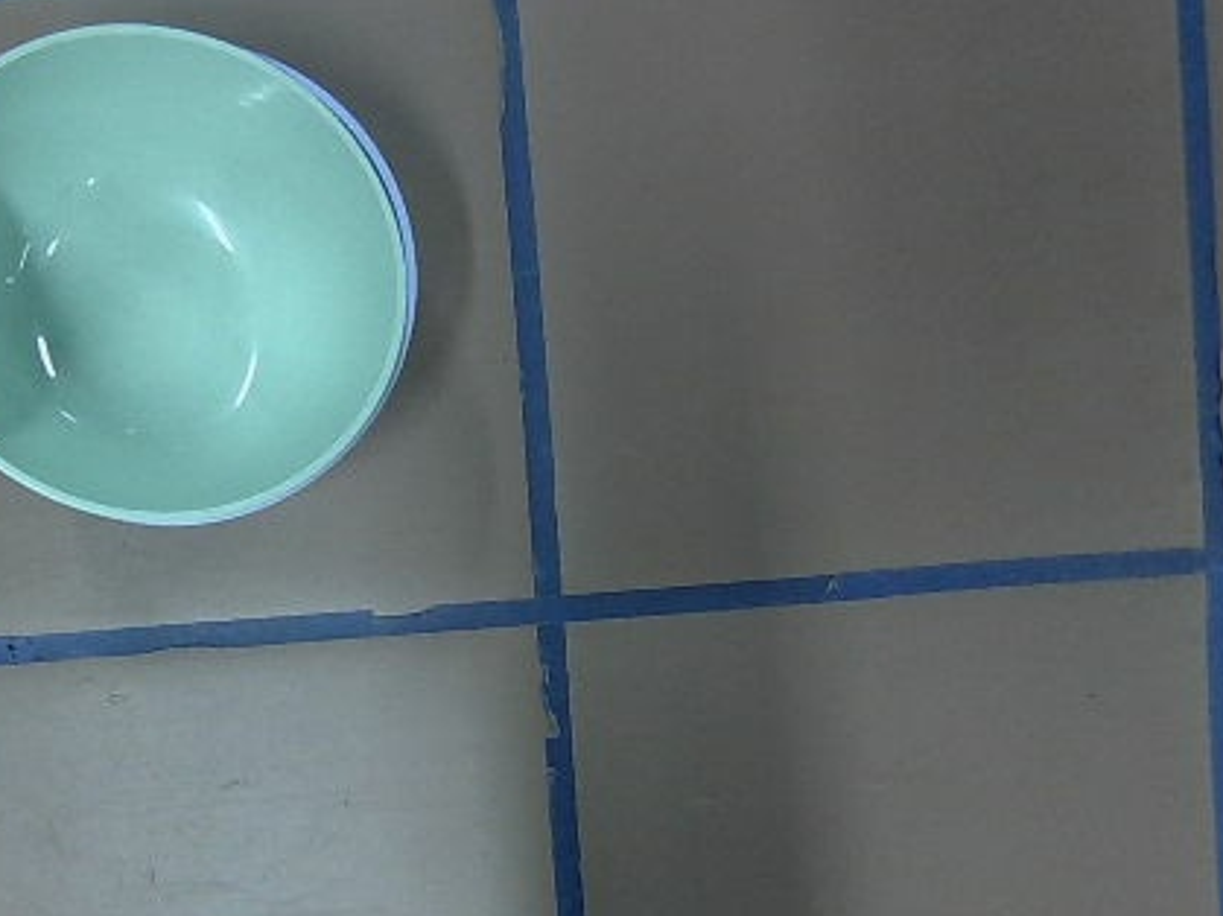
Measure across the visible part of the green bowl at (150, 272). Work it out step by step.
Physical span ≈ 15.2 cm
Opposite edges: (70, 505), (223, 46)
Span in pixels = √((223 − 70)² + (505 − 46)²) = 484 px
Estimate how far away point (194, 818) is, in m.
0.508
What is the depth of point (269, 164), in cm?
45.9
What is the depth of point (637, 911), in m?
0.508
